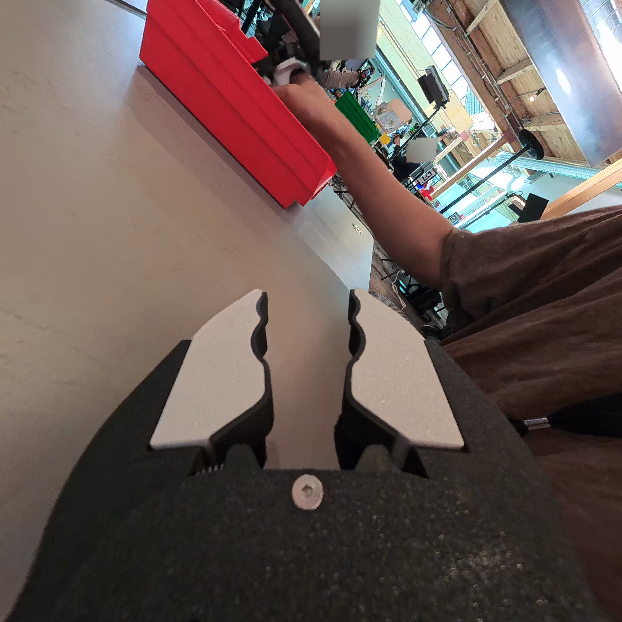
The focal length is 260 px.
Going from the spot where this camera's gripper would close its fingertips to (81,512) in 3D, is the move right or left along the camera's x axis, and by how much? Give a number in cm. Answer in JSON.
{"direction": "left", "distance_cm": 4.2}

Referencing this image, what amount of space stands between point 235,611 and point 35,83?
35.5 cm

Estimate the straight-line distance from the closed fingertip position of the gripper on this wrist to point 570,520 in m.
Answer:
0.27

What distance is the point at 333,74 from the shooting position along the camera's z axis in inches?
66.96

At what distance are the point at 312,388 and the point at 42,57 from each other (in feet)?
1.25

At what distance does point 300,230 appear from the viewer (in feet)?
1.37

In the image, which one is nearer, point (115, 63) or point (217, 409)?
point (217, 409)

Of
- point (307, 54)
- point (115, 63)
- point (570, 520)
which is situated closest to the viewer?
point (570, 520)

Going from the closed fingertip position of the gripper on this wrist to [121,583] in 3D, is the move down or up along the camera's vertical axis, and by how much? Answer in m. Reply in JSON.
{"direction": "down", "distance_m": 0.050}

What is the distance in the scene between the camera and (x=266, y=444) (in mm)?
184

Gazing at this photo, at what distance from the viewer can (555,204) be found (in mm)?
3335

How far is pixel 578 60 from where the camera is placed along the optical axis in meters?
2.85

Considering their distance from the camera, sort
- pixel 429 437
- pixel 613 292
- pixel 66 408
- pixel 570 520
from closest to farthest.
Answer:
pixel 429 437 < pixel 66 408 < pixel 570 520 < pixel 613 292

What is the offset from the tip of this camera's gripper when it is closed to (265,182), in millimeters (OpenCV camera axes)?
(-68, -185, 252)

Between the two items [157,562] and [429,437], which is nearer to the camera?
[157,562]

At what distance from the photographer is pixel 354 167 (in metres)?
0.42

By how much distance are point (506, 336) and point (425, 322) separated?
10.257 feet

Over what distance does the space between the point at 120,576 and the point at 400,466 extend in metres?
0.06

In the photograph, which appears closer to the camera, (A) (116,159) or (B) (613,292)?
(A) (116,159)

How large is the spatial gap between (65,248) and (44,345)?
2.62 inches

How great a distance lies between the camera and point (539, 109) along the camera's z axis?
496.9 centimetres

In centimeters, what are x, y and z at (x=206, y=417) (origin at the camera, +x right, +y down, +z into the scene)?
(-2.7, 2.7, 6.7)

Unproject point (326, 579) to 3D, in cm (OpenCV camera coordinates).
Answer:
(0.2, 4.1, 3.9)

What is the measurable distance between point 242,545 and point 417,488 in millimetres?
32

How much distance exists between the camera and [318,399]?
0.24 metres

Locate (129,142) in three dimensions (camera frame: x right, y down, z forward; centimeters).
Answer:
(-17.5, -16.3, 25.1)

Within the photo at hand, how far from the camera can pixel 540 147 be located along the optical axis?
2.85 metres
